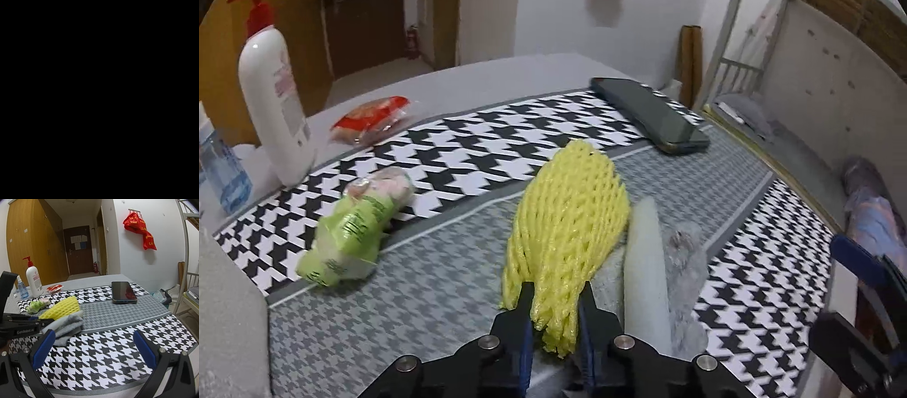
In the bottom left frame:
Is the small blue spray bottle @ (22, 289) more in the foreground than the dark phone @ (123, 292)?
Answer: No
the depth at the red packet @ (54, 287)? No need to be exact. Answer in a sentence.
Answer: The camera is separated from the red packet @ (54, 287) by 15 in.
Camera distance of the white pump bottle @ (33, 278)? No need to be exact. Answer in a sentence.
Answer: The estimated depth of the white pump bottle @ (33, 278) from the camera is 13 in.
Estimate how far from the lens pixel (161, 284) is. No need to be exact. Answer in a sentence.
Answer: In this image, the depth of pixel (161, 284) is roughly 59 in.
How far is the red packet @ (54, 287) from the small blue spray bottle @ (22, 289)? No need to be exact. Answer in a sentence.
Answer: Going straight from the red packet @ (54, 287) to the small blue spray bottle @ (22, 289) covers 8 in.
